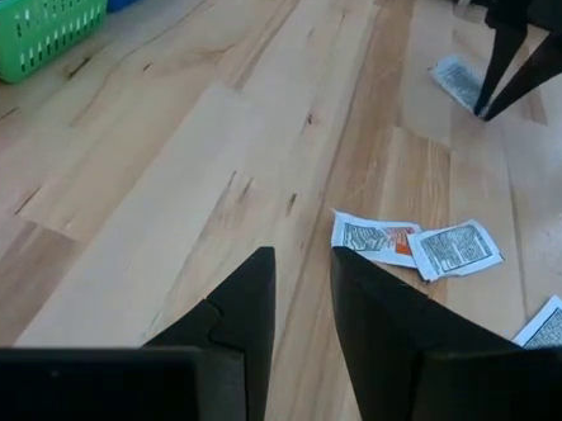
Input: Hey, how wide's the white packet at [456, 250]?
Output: roughly 30 mm
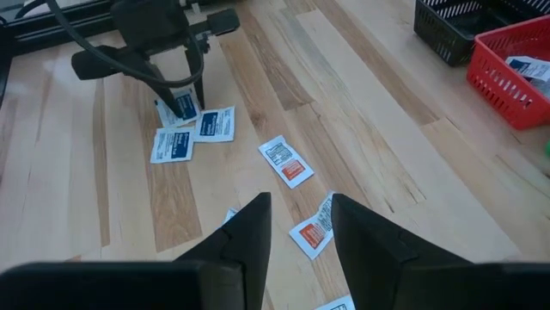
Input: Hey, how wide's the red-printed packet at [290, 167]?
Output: roughly 30 mm
